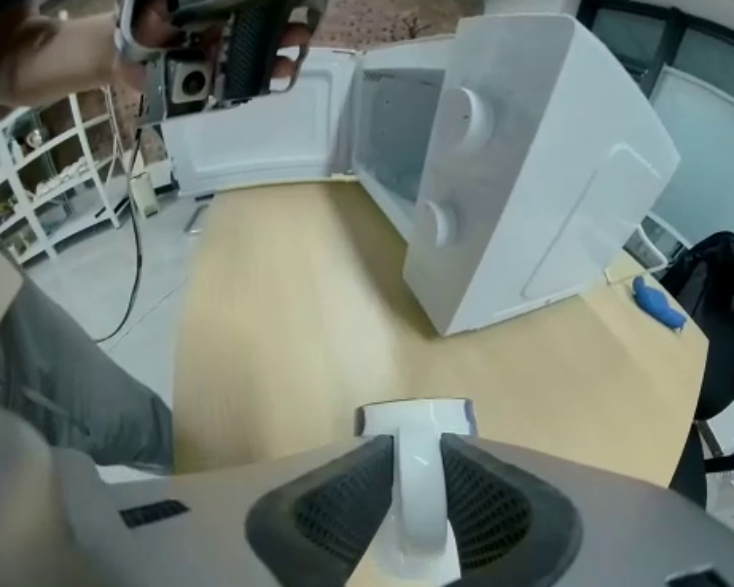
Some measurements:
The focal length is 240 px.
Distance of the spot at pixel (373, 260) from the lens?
The camera is 12.7 in from the spot at pixel (373, 260).

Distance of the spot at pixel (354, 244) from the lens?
The camera is 13.7 in from the spot at pixel (354, 244).

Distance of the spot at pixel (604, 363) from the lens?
The camera is 8.2 in from the spot at pixel (604, 363).

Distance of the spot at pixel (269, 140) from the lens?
The camera is 17.1 in from the spot at pixel (269, 140).

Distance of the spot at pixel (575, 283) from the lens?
The camera is 9.7 in from the spot at pixel (575, 283).

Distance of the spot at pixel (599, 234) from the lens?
The camera is 7.0 in from the spot at pixel (599, 234).

